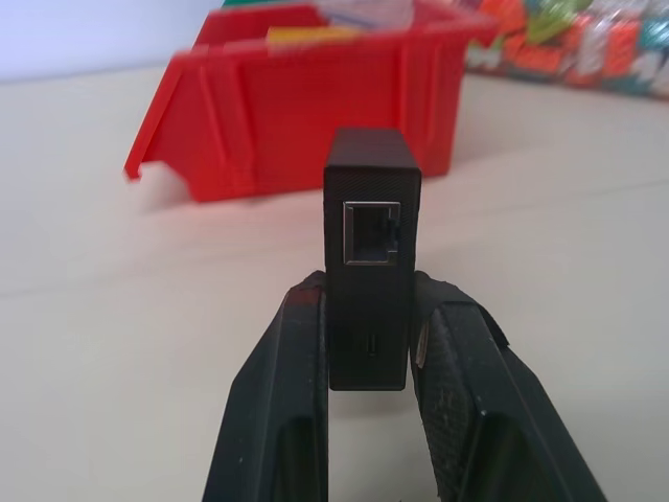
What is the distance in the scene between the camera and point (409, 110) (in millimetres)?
201

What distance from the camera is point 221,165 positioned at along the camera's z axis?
21.3 cm

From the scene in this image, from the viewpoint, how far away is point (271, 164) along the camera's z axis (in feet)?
0.715

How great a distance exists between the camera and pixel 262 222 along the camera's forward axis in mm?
216

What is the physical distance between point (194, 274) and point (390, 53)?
132 millimetres

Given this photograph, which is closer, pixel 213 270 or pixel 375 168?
pixel 375 168

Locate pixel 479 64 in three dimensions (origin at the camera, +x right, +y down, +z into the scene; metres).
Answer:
(0.126, -0.165, 0.357)

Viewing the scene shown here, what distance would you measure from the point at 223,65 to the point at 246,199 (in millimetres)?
77

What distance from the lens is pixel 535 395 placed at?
6.2 centimetres

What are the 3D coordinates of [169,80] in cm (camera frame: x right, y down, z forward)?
(-7.4, -7.7, 18.2)

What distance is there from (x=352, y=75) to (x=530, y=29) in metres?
0.215

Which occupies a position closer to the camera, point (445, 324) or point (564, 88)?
point (445, 324)

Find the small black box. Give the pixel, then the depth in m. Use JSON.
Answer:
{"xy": [372, 261], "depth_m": 0.083}

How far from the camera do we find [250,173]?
216 millimetres

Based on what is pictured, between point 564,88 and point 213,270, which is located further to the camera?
point 564,88

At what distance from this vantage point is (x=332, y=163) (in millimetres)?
79

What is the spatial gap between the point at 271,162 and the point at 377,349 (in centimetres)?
15.1

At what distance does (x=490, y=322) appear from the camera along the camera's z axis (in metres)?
0.074
